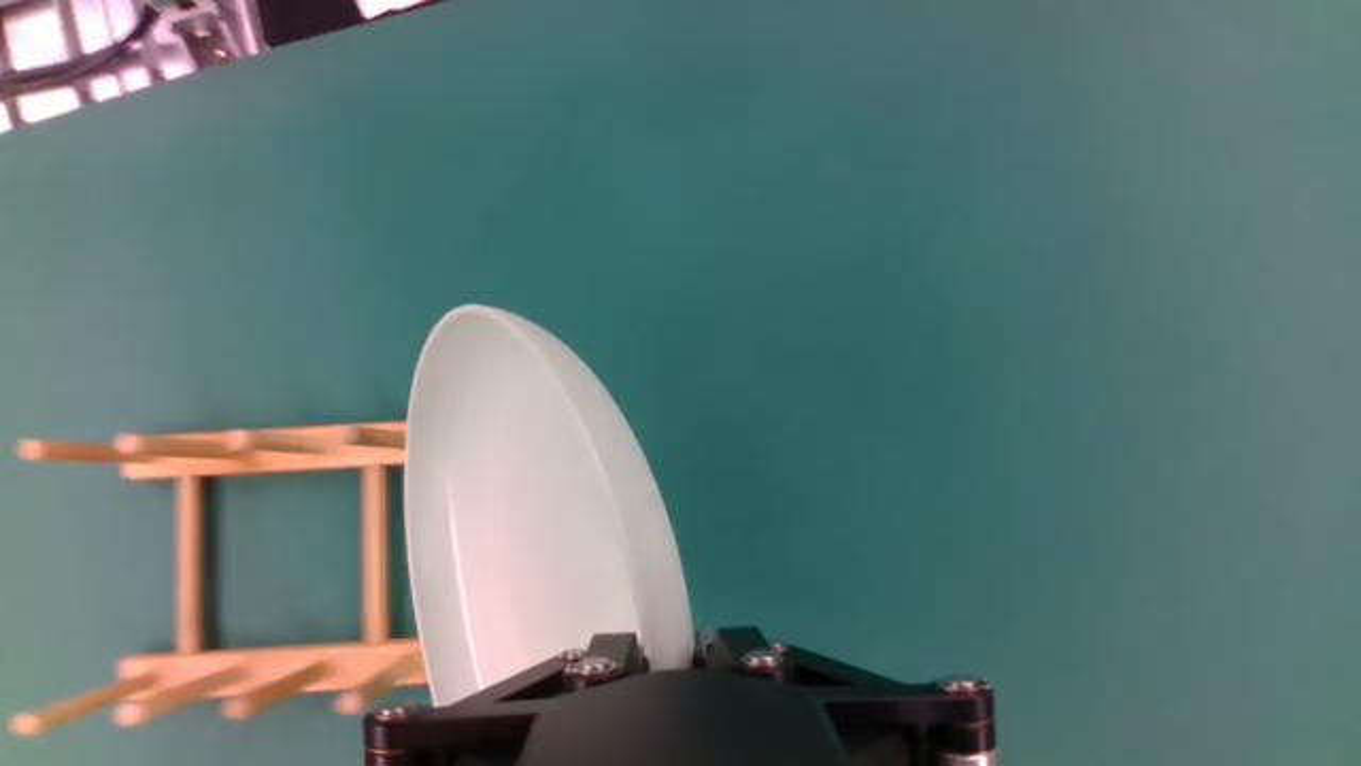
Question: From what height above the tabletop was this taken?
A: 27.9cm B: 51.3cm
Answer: B: 51.3cm

